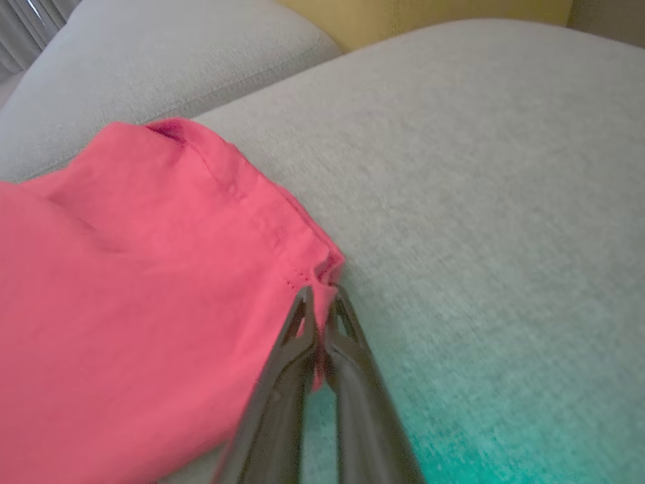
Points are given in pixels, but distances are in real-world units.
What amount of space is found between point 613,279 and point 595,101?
0.12 metres

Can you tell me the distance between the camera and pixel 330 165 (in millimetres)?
170

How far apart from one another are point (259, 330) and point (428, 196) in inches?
3.47

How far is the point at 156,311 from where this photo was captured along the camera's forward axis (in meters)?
0.12

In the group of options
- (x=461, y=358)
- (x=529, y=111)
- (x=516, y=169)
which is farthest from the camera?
(x=529, y=111)

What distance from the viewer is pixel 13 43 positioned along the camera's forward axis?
251.8 cm

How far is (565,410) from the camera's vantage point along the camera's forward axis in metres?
0.08

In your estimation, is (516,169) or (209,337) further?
(516,169)

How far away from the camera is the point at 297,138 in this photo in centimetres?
19.6

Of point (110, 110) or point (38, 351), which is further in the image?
point (110, 110)

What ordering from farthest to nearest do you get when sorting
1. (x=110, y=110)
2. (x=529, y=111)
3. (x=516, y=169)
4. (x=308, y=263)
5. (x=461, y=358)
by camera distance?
(x=110, y=110) → (x=529, y=111) → (x=516, y=169) → (x=308, y=263) → (x=461, y=358)

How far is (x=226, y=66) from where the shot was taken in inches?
16.15

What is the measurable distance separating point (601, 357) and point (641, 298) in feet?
0.09

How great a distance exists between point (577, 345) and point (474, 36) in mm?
259

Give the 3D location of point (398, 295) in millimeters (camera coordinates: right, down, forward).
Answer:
(26, 18, 112)

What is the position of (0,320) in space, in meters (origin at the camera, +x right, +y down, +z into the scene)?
(-0.132, 0.032, 0.127)

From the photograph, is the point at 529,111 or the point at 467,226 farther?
the point at 529,111

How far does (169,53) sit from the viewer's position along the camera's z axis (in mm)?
442

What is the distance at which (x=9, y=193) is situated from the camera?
0.551 feet

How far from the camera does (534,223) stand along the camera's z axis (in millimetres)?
122

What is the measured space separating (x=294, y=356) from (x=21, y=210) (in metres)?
0.17

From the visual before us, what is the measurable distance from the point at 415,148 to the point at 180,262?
0.12 metres

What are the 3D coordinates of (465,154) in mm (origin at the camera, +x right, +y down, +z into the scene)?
(65, -40, 156)
